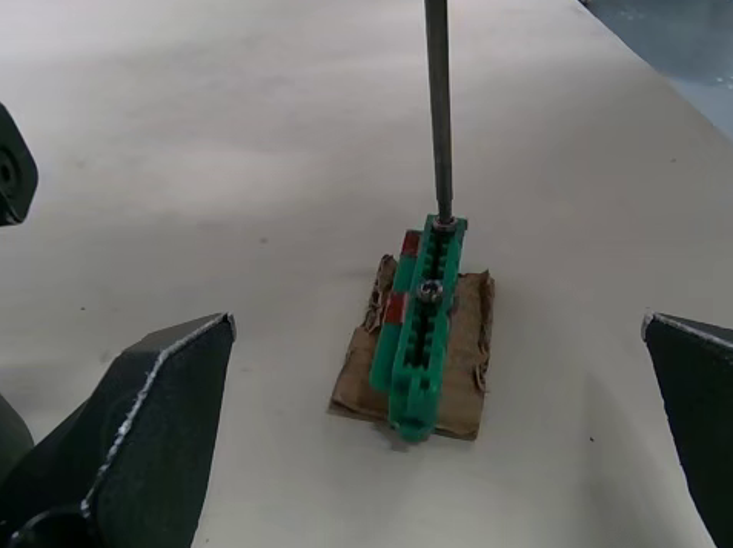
**Report the depth value at the block at pixel <423, 324>. A rough figure will do.**
Maybe 4 inches.

**camera to the spot at <729, 481> distance pls
A rough figure will do.**
Somewhere near 3 inches.

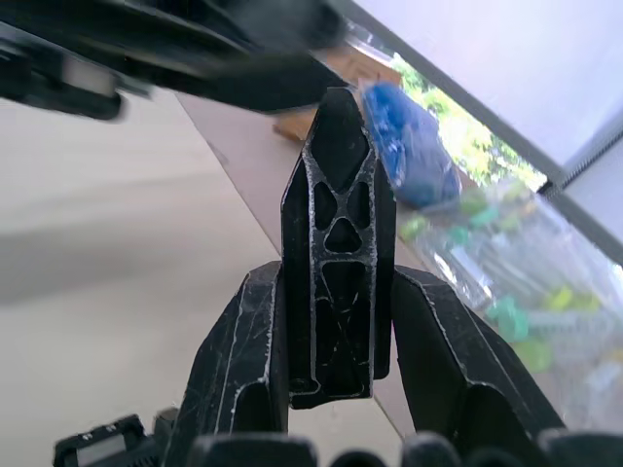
**Report the depth value at the spot at <200, 174>. A rough figure will do.**
Maybe 15 inches.

**camera to the spot at <603, 284> distance pls
A rough figure will do.**
Somewhere near 17 inches.

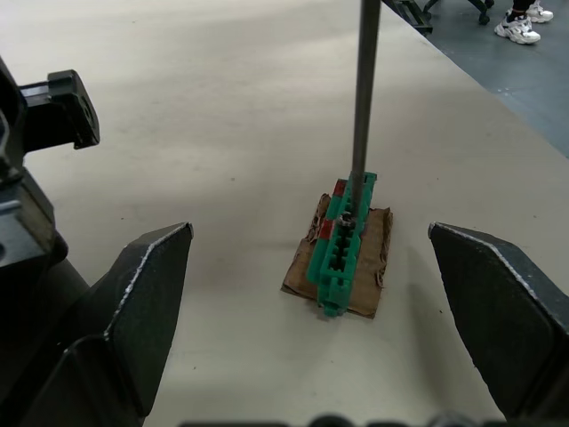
**Report the depth value at the small green-topped block at pixel <343, 237>. A rough figure will do.**
Maybe 4 inches.

**camera to the spot at <507, 221> distance pls
A rough figure will do.**
Somewhere near 5 inches.

